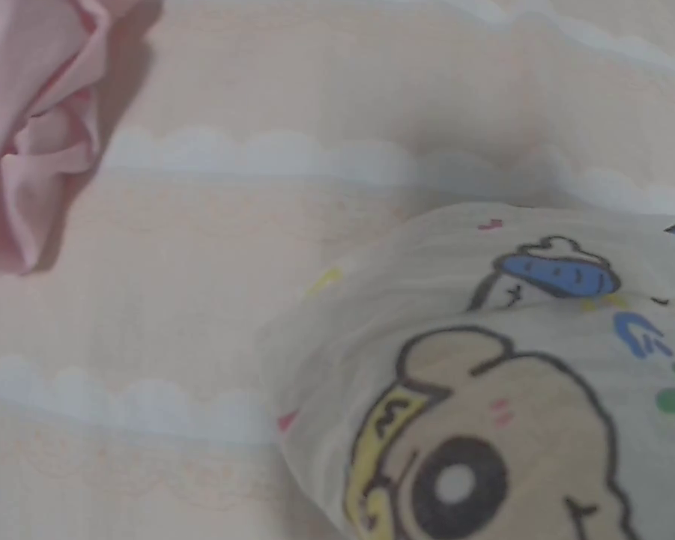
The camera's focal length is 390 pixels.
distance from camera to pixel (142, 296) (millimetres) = 121
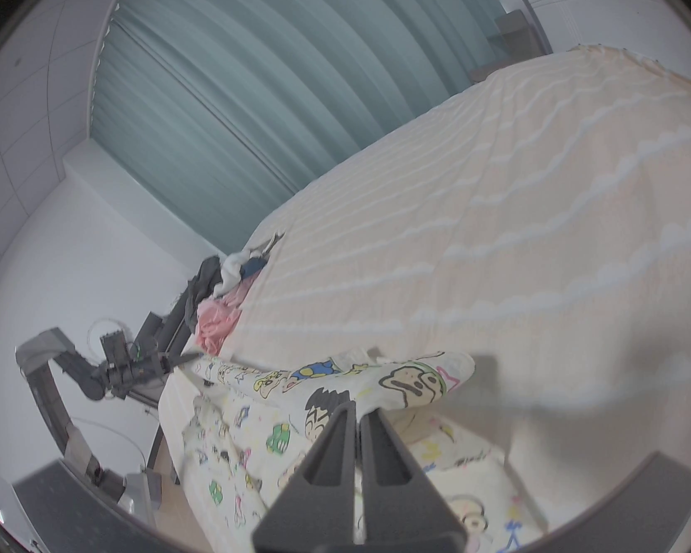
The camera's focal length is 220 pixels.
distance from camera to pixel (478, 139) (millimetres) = 317
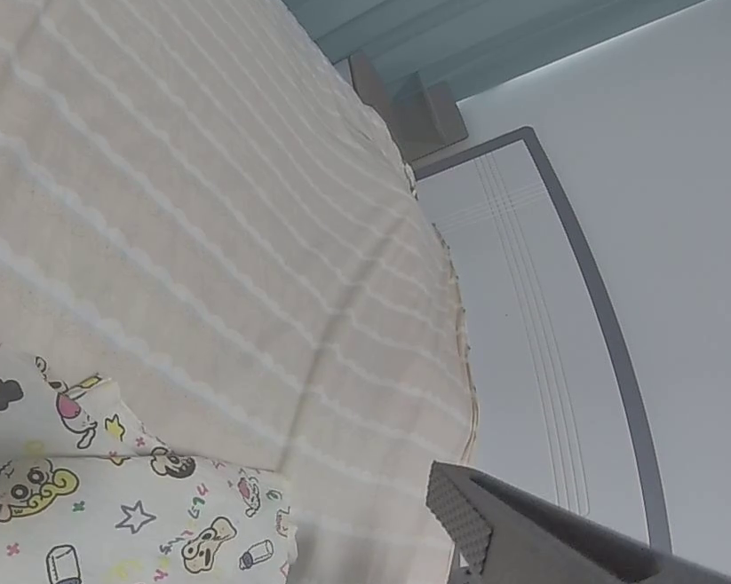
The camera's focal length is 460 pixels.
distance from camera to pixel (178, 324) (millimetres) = 398
